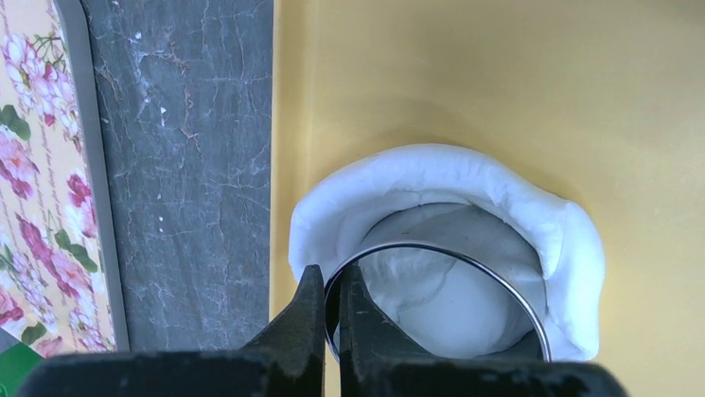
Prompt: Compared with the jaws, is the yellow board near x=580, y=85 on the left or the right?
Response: right

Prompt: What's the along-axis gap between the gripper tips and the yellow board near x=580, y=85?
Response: 1.8 cm

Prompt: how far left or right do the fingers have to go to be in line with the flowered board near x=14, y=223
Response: left: 22.6 cm

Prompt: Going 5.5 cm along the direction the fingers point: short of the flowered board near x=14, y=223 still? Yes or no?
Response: yes

